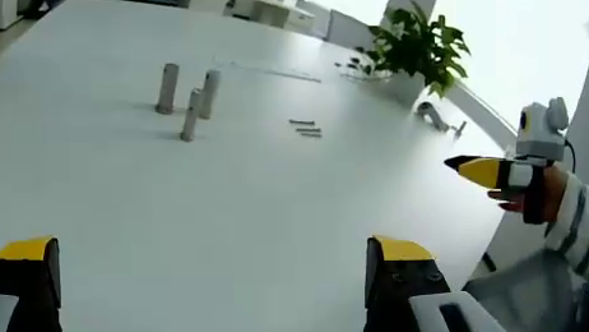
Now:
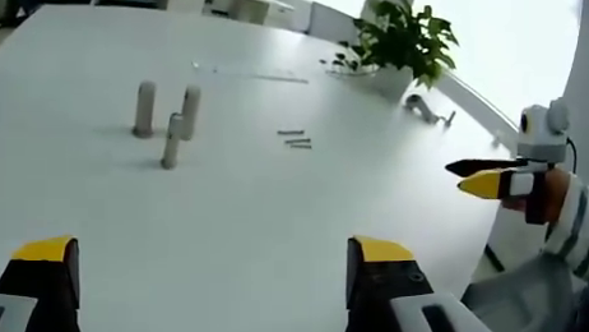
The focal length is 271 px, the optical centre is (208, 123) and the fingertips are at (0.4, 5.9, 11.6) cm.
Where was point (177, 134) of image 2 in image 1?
[197, 109]
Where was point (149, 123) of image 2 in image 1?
[171, 101]
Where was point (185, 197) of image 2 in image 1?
[201, 167]
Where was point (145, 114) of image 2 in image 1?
[168, 92]
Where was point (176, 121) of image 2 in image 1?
[196, 95]
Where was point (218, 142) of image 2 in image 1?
[234, 124]
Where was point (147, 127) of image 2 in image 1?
[169, 104]
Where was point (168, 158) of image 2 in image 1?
[187, 132]
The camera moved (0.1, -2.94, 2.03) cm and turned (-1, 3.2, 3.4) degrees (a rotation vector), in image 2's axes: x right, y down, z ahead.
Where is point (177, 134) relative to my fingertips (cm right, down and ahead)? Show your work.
In image 1: (197, 109)
Lens distortion: small
Without the rotation = (197, 109) rotated by (1, -3.2, -3.4) degrees = (181, 105)
Disparity in y = 105 − 134 = -29 px
Pixels from centre = 105 − 123 = -18 px
Depth = (focal length × move down − pixels from centre × move ahead) ÷ disparity = (271 × (-2.94) − (-18) × 2.03) ÷ (-29) = (-796.74 − (-36.54)) ÷ (-29) = -760.2 ÷ (-29) = 26.2 cm
Right of the camera = (x − centre x) × depth ÷ focal length = (177 − 208) × 26.2 ÷ 271 = -3.0 cm
Down from the camera = (y − centre y) × depth ÷ focal length = (134 − 123) × 26.2 ÷ 271 = 1.1 cm
From the fingertips = (right, down, depth) − fingertips = (-3.0, 1.1, 26.2) − (0.4, 5.9, 11.6) = (-3.4, -4.8, 14.6) cm
Between the fingers? no
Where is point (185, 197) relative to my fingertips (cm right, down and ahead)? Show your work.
In image 1: (201, 167)
Lens distortion: small
Without the rotation = (201, 167) rotated by (1, -3.2, -3.4) degrees = (188, 163)
Disparity in y = 163 − 197 = -34 px
Pixels from centre = 163 − 123 = 40 px
Depth = (focal length × move down − pixels from centre × move ahead) ÷ disparity = (271 × (-2.94) − 40 × 2.03) ÷ (-34) = (-796.74 − 81.2) ÷ (-34) = -877.94 ÷ (-34) = 25.8 cm
Right of the camera ≈ -2.3 cm
Down from the camera ≈ 7.2 cm
From the fingertips = (right, down, depth) − fingertips = (-2.3, 7.2, 25.8) − (0.4, 5.9, 11.6) = (-2.7, 1.3, 14.2) cm
Between the fingers? no
